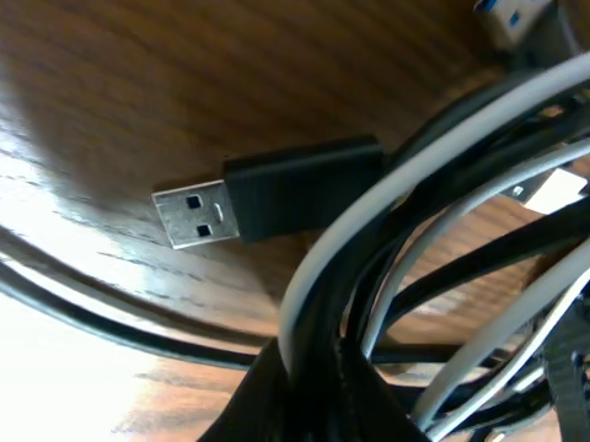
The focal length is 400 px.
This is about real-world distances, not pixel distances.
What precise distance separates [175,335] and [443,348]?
0.292 ft

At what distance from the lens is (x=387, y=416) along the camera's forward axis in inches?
2.39

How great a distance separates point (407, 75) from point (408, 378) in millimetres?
108

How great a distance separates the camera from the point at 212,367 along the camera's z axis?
114mm

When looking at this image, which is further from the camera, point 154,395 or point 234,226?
point 154,395

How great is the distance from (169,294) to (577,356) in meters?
0.118

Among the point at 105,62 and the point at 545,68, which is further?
the point at 545,68

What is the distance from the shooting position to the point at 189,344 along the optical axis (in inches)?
4.15

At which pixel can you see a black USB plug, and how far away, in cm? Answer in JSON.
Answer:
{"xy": [246, 210], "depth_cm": 8.2}

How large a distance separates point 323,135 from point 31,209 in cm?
5.8

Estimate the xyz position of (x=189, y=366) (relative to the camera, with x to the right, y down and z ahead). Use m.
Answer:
(-0.029, 0.040, 0.111)

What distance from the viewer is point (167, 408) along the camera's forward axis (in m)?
0.118

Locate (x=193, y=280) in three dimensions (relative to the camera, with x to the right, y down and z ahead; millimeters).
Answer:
(-24, 14, 95)

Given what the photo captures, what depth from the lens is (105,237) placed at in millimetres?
83

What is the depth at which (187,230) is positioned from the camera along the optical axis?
85 mm

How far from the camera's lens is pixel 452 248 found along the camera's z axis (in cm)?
11.3

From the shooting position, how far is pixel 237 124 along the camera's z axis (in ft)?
0.255

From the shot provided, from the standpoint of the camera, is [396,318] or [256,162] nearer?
[256,162]
